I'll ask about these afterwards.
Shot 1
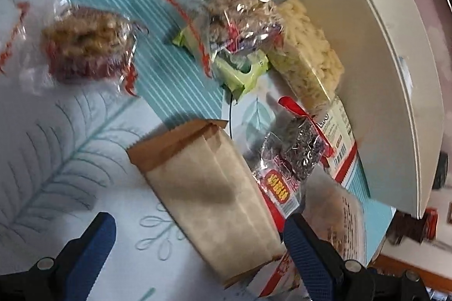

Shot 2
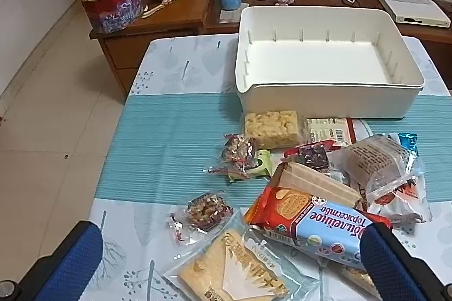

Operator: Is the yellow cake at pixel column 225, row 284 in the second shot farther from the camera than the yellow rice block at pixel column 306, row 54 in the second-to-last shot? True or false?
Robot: true
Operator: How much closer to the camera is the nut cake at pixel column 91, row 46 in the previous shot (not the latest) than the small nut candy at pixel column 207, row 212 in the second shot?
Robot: 28.9 centimetres
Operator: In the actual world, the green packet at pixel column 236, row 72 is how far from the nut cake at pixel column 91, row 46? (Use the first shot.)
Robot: around 9.2 centimetres
